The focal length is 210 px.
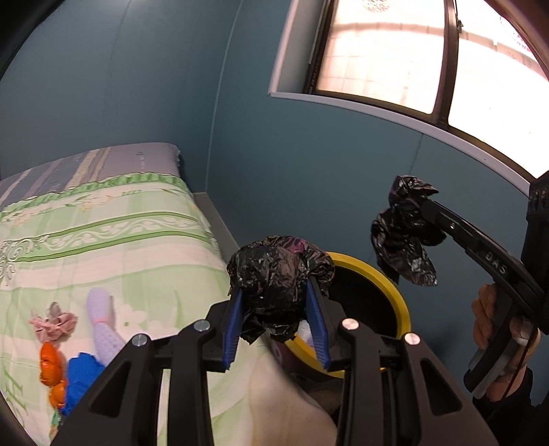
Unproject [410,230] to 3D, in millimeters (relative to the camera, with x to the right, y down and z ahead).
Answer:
(129, -3, 170)

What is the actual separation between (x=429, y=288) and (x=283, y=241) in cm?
42.3

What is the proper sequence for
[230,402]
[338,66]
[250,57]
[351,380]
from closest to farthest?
[351,380] → [230,402] → [338,66] → [250,57]

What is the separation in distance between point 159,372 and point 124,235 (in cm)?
43.1

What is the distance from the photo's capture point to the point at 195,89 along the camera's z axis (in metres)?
1.194

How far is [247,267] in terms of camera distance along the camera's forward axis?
0.356ft

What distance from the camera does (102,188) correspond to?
1.700 feet

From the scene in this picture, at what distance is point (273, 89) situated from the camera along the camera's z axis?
75.1 cm

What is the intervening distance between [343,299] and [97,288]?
0.518m

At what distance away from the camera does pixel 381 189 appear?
17.71 inches

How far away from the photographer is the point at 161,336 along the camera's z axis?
9.39 inches

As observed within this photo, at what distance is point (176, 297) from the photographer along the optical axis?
0.977ft

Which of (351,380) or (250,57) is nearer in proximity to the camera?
(351,380)

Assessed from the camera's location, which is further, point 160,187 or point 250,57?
point 250,57

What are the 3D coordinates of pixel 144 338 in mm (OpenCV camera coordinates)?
(-51, 42, 64)

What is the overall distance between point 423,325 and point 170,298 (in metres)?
0.535

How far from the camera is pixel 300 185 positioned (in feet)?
2.311
